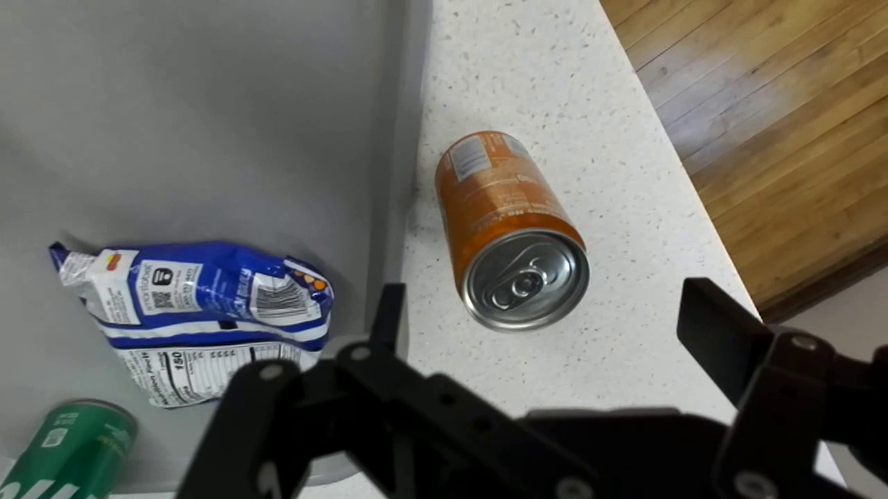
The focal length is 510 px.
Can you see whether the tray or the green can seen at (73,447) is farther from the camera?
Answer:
The green can
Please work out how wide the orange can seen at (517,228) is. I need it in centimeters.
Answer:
5.1 cm
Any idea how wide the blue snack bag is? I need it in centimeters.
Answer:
12.4 cm
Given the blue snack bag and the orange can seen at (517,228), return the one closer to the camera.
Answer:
The orange can
